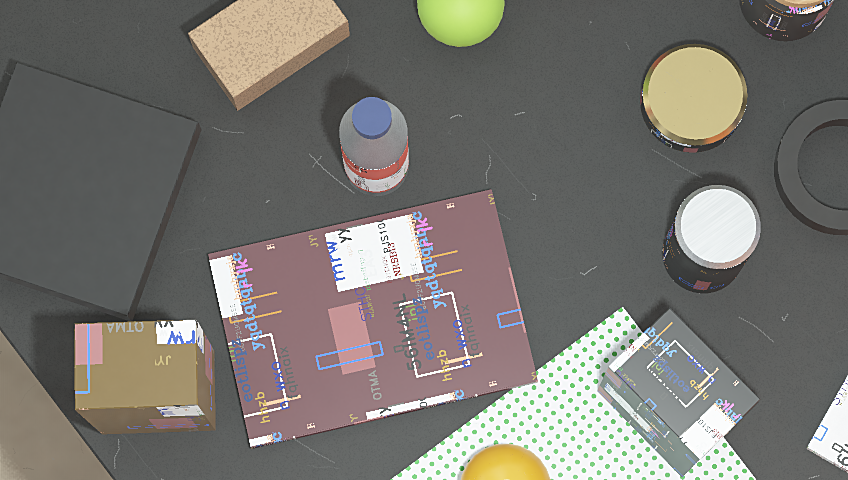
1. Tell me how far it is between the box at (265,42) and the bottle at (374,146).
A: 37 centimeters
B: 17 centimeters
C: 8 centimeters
B
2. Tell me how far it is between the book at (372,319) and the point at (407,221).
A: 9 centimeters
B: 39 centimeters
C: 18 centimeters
A
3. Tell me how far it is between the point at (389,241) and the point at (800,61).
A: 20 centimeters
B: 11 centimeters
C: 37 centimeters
C
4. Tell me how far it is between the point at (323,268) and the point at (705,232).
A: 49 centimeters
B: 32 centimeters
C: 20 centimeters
B
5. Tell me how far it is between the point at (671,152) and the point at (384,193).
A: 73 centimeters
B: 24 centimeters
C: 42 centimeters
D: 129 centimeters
B
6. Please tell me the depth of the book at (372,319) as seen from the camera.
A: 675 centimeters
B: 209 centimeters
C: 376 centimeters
B
